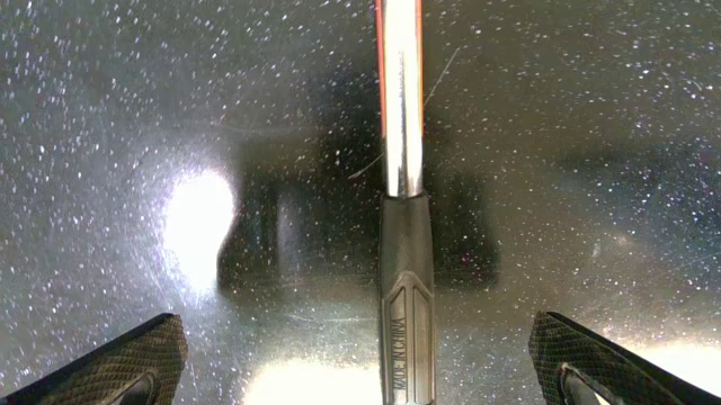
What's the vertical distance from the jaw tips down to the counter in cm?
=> 1.5 cm
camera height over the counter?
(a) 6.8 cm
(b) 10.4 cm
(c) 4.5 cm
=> b
